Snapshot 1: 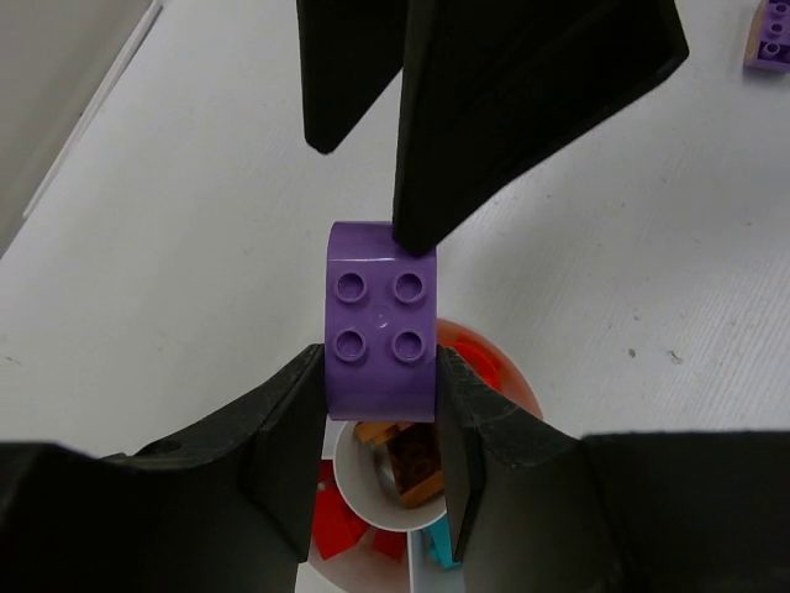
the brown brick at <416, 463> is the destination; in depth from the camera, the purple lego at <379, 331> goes farther
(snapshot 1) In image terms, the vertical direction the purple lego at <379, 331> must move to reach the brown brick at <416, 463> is down.
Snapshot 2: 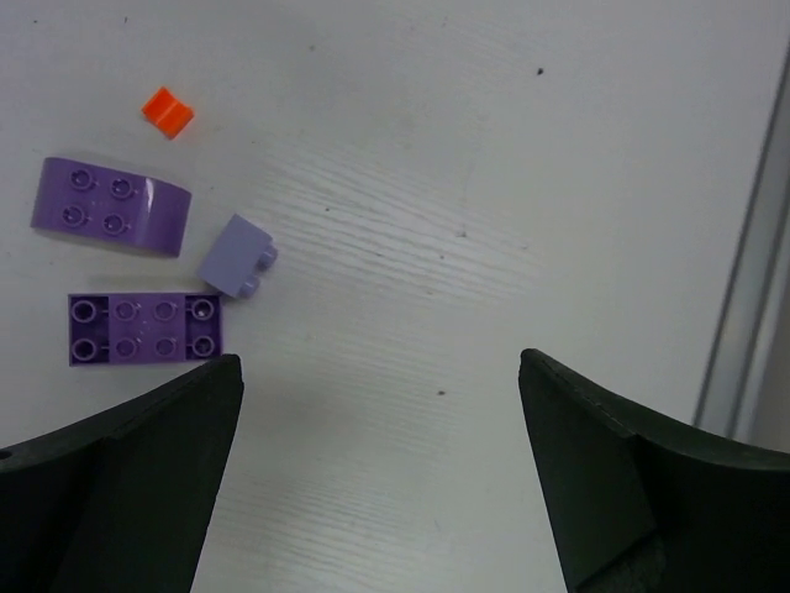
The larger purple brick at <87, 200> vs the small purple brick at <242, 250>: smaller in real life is the small purple brick.
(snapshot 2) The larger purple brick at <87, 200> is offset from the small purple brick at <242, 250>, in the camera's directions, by 6.7 cm left, 2.1 cm up and 0.3 cm back.
